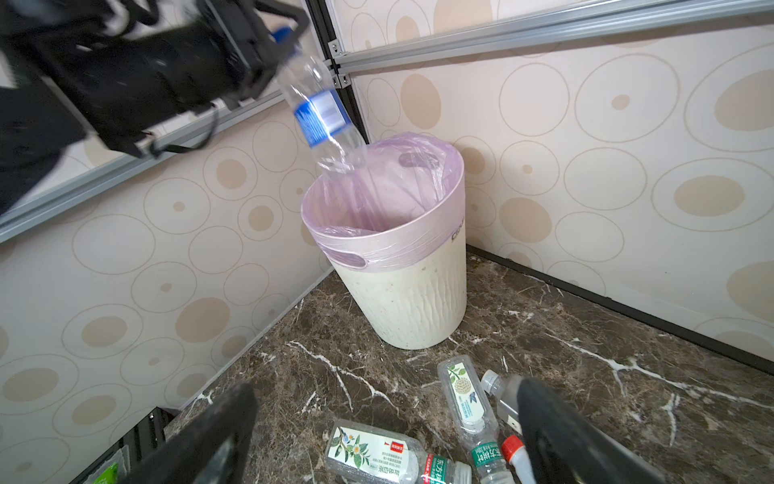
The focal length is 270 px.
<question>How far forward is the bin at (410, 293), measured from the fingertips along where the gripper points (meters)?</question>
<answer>0.267 meters</answer>
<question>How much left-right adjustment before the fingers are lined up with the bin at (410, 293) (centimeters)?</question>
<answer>Right by 3.9 centimeters</answer>
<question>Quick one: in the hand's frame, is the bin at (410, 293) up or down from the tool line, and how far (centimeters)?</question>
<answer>Down by 16.3 centimeters</answer>
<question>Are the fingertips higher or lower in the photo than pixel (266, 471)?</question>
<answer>Higher</answer>
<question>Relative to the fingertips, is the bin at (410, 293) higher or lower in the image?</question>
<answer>Higher</answer>
